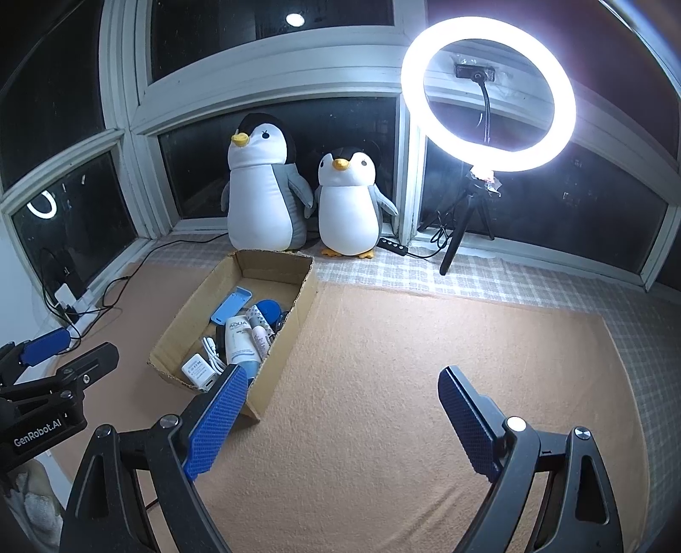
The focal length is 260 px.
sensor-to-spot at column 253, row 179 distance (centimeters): 43.6
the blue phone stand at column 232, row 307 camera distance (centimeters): 41.6
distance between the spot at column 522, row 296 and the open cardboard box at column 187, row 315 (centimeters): 59.4
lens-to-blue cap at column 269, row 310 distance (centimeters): 39.4
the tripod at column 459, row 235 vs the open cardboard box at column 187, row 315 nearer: open cardboard box
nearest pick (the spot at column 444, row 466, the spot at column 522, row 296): spot at column 444, row 466
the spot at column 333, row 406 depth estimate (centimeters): 30.1
